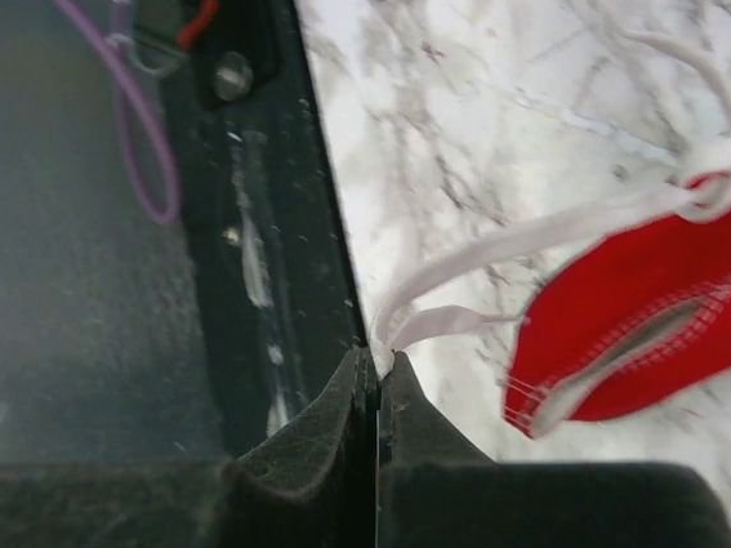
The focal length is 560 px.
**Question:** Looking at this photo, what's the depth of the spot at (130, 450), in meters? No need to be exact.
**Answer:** About 0.43 meters.

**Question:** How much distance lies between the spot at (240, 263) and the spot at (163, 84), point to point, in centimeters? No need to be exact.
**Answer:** I get 15 centimeters.

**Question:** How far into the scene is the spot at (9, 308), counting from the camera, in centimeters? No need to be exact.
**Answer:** Its depth is about 55 centimeters.

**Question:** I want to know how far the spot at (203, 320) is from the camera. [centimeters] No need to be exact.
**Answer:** Estimated at 38 centimeters.

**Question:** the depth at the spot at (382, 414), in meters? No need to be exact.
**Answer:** 0.10 meters or so.

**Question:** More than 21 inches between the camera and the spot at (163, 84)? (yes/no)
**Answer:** No

